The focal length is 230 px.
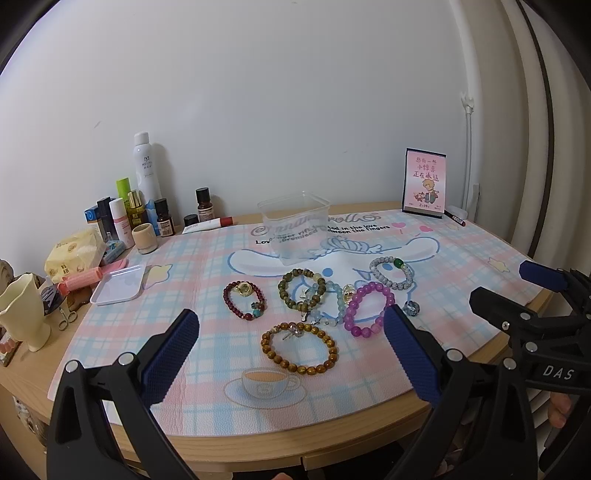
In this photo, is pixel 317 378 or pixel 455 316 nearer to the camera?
pixel 317 378

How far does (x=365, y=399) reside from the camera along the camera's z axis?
14.2 cm

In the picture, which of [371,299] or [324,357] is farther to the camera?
[371,299]

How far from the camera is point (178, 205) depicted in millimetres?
505

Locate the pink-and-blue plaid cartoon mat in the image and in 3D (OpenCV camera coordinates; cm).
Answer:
(207, 266), at (-12.7, 2.8, 32.5)

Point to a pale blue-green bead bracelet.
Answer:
(334, 301)

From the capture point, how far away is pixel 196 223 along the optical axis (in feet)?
1.59

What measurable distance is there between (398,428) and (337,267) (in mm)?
221

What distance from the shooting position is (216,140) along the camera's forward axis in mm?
462

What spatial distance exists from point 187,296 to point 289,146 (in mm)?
407

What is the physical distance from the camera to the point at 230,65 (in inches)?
15.03

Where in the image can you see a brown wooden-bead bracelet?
(299, 347)

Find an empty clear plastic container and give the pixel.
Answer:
(296,229)

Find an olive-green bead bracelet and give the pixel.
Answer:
(301, 292)

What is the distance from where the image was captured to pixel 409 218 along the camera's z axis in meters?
0.46

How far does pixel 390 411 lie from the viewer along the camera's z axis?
130 mm

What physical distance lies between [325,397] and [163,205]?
46.2cm

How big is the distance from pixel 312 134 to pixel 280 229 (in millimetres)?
325

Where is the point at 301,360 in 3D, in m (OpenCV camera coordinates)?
(0.008, 0.099, 0.183)

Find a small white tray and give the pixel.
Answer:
(118, 285)

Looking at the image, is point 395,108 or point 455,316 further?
point 395,108

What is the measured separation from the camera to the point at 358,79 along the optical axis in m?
0.45

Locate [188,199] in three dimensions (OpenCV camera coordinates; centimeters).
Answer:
(-25.1, -11.8, 50.4)
